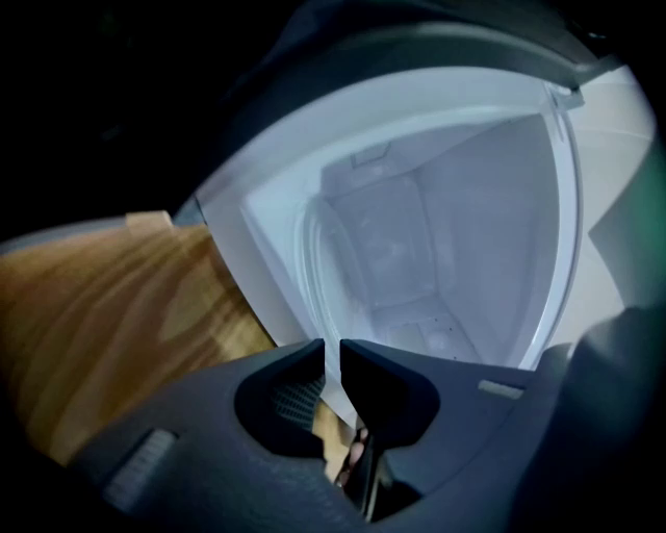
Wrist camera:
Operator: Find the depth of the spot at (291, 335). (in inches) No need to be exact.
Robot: 4 inches.
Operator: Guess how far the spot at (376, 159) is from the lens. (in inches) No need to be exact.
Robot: 8 inches.
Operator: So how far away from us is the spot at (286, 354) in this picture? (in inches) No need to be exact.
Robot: 3 inches.
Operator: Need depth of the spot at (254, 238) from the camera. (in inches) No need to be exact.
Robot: 3 inches.
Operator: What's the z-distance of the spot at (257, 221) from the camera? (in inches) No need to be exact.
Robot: 3 inches.
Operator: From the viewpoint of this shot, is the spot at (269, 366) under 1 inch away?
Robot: No.
